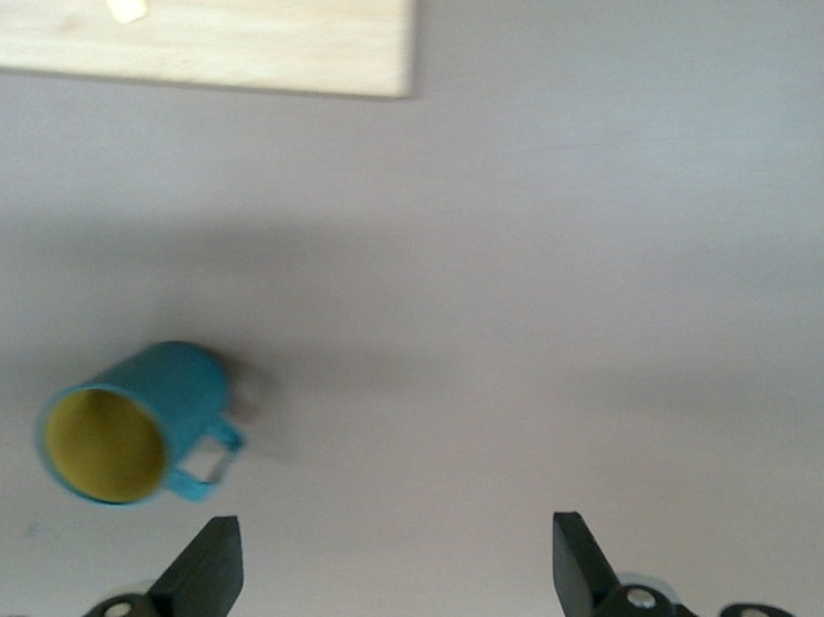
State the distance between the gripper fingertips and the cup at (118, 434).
27.8 cm
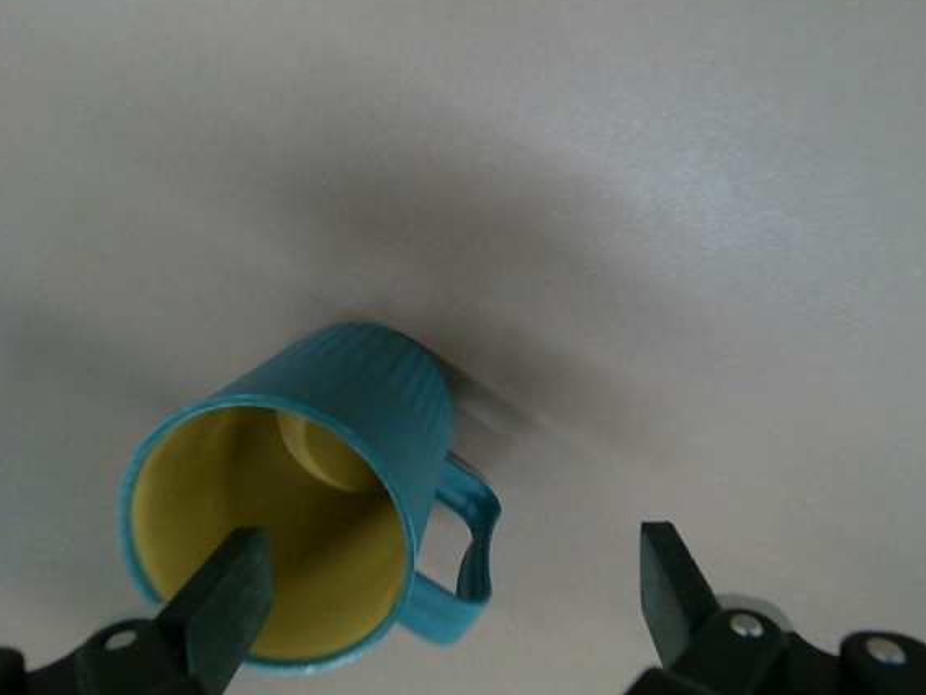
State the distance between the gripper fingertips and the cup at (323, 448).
11.0 cm
